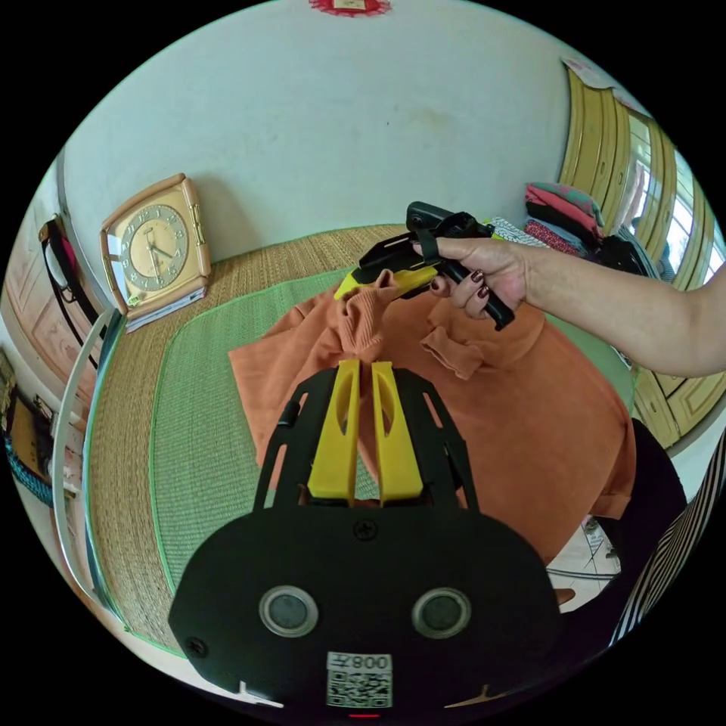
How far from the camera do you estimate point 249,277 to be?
55.4cm

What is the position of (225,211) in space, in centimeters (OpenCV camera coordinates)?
(-47.0, -52.5, 48.8)

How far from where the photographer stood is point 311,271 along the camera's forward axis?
1.834ft

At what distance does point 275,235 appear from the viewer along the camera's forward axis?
2.095 ft

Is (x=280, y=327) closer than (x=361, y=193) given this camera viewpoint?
Yes

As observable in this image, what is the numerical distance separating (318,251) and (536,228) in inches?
46.49

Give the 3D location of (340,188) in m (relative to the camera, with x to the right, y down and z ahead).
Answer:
(-0.096, -0.645, 0.589)

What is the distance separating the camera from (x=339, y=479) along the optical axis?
65mm

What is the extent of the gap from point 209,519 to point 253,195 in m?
0.856

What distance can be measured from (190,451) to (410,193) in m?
1.073

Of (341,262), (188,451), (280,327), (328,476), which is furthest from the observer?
(341,262)

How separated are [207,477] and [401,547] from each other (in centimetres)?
37.3

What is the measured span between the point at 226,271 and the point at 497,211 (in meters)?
1.361

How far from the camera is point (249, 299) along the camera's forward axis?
0.492 metres

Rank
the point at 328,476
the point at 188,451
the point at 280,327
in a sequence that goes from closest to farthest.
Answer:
the point at 328,476, the point at 188,451, the point at 280,327

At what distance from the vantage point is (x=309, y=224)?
0.659 meters

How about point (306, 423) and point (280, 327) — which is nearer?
point (306, 423)

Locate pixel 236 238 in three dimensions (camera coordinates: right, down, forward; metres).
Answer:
(-0.464, -0.465, 0.580)

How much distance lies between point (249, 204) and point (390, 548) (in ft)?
2.803

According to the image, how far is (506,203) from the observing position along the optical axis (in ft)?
2.721

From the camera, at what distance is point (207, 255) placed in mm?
487

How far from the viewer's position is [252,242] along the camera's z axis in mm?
621

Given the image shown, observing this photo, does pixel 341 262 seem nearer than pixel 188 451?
No
